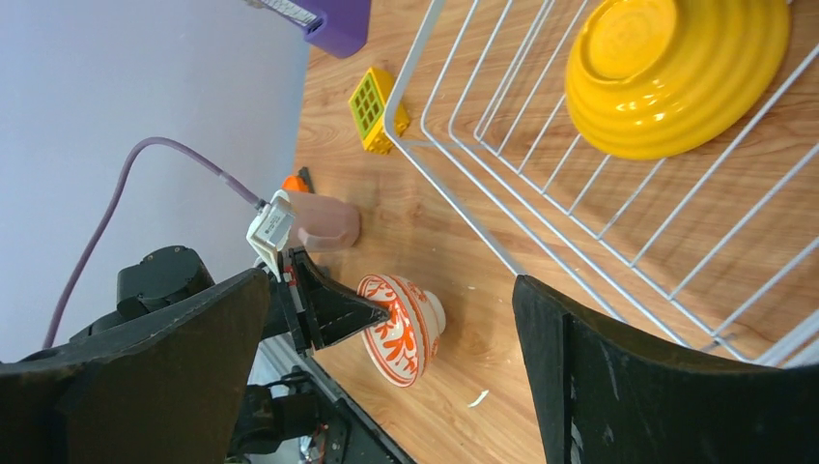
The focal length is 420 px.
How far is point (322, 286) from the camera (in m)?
0.413
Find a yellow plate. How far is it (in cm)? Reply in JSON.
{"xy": [675, 60], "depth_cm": 22.0}
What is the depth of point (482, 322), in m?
0.401
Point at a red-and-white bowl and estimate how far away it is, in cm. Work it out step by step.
Location: (402, 340)
Edges: (398, 276), (410, 385)
Size in pixels = √((410 - 398)² + (385 - 276)²) = 110 px
Real size ≈ 10.5 cm
Depth = focal length · real size / size in pixels = 420 · 10.5 / 110 = 40.1 cm
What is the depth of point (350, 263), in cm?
60.9
